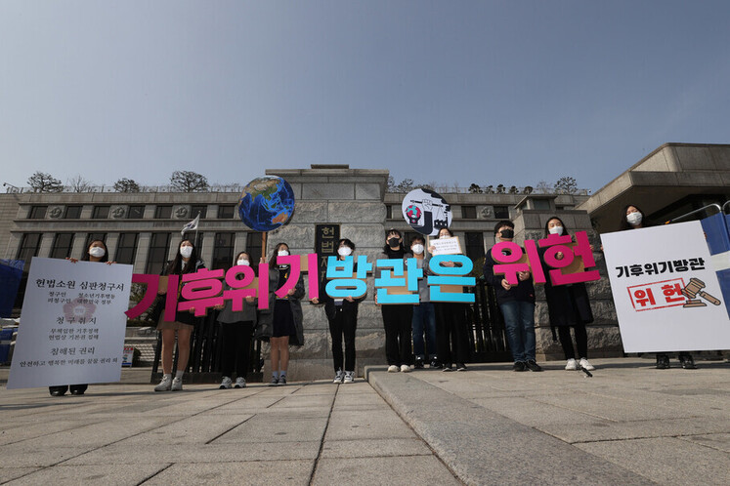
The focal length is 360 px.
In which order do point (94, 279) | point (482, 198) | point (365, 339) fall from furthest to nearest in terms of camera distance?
1. point (482, 198)
2. point (365, 339)
3. point (94, 279)

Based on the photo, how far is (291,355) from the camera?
657 centimetres

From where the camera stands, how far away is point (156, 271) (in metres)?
40.7

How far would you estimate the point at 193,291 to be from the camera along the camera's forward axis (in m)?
5.17

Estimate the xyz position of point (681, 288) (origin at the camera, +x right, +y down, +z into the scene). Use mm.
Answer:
(3826, 549, 4352)

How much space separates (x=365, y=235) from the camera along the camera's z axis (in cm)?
735

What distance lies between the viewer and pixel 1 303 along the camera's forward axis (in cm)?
1014

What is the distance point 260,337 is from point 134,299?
2954cm

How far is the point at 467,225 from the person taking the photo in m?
43.0

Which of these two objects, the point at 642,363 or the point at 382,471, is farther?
the point at 642,363

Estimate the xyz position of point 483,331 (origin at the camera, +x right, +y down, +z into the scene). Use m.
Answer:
(2.31, 1.73, 7.04)

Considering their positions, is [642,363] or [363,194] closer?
[642,363]

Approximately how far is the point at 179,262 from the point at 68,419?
3.00 m

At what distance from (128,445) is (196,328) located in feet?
17.5

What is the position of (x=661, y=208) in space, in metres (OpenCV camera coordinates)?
(6.11, -0.72, 7.43)

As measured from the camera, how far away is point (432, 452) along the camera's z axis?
4.42ft

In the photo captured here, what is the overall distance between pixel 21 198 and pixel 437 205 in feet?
177

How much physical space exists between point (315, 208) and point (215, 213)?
3891cm

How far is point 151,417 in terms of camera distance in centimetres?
249

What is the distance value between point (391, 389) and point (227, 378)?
3.06 meters

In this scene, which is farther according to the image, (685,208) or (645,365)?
(685,208)

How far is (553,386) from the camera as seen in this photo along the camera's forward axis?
2969 mm

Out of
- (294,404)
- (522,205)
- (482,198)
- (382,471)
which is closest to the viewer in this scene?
(382,471)
